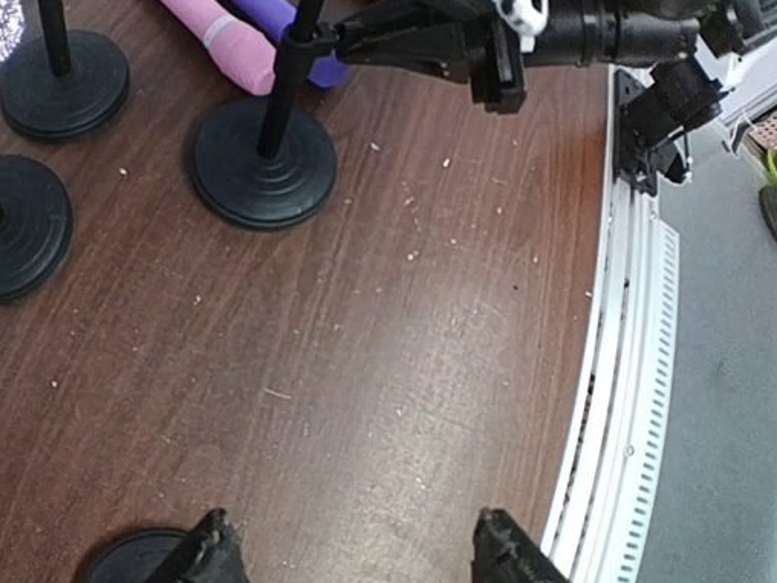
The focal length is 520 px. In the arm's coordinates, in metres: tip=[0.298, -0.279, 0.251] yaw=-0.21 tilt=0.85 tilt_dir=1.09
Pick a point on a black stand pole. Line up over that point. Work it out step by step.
Black stand pole: at (66, 78)
Spot straight below the gripper: (246, 487)
Offset right in the picture ≈ -0.170 m
Offset up in the picture ≈ 0.275 m
Picture right, in the arm's axes = (cos(yaw), sin(yaw)) = (cos(-0.21), sin(-0.21)) = (0.978, -0.208)
Picture up, in the arm's axes = (-sin(yaw), cos(yaw)) = (0.208, 0.978)
Move = offset right * picture right + offset up * picture up = -0.170 * (0.978, -0.208) + 0.275 * (0.208, 0.978) = (-0.109, 0.304) m
Target = tip + move = (0.298, -0.279) + (-0.109, 0.304) = (0.189, 0.025) m
Length of the move = sqrt((-0.109)^2 + 0.304^2) = 0.323 m
Already lined up (within 0.02 m)? 0.323 >= 0.02, so no
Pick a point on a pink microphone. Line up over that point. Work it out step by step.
Pink microphone: at (239, 48)
Spot straight below the gripper: (246, 487)
Offset right in the picture ≈ -0.038 m
Offset up in the picture ≈ 0.315 m
Picture right, in the arm's axes = (cos(yaw), sin(yaw)) = (cos(-0.21), sin(-0.21)) = (0.978, -0.208)
Picture up, in the arm's axes = (-sin(yaw), cos(yaw)) = (0.208, 0.978)
Move = offset right * picture right + offset up * picture up = -0.038 * (0.978, -0.208) + 0.315 * (0.208, 0.978) = (0.028, 0.316) m
Target = tip + move = (0.298, -0.279) + (0.028, 0.316) = (0.326, 0.037) m
Length of the move = sqrt(0.028^2 + 0.316^2) = 0.317 m
Already lined up (within 0.02 m)? 0.317 >= 0.02, so no
